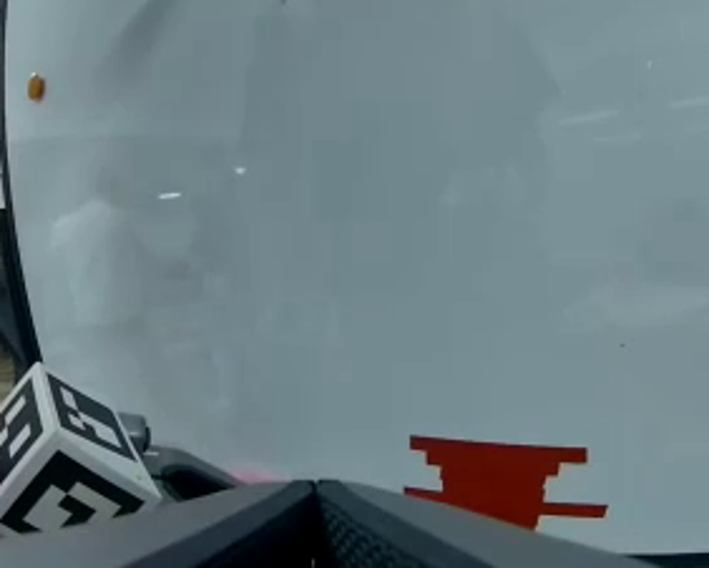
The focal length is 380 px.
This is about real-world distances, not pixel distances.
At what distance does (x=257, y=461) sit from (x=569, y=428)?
0.231 m

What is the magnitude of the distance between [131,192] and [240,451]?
23.9cm

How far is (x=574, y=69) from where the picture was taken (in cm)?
16.2

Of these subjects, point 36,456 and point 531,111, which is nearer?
point 36,456

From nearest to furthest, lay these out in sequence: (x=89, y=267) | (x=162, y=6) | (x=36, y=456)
(x=36, y=456)
(x=162, y=6)
(x=89, y=267)

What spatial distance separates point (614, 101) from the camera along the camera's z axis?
158mm

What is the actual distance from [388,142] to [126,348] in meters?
0.304

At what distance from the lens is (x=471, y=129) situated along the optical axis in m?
0.186

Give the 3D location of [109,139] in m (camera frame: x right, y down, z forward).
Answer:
(-0.215, -0.131, 0.286)

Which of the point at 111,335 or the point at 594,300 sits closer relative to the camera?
the point at 594,300

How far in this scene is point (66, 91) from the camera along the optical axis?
30.2 cm

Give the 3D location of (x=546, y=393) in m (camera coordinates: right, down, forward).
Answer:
(0.107, 0.059, 0.195)

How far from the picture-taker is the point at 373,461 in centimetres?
24.5

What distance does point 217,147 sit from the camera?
24.5cm

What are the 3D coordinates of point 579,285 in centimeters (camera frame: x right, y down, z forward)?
(11.4, 0.0, 18.1)

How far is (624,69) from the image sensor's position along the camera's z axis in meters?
0.153

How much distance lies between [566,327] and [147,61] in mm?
349

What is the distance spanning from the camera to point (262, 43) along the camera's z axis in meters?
0.218

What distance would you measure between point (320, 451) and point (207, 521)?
0.199 m

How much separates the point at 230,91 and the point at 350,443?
0.254 metres

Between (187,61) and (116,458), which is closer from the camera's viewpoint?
(116,458)

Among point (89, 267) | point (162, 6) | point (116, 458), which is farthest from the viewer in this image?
point (89, 267)

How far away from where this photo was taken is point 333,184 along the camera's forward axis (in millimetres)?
219
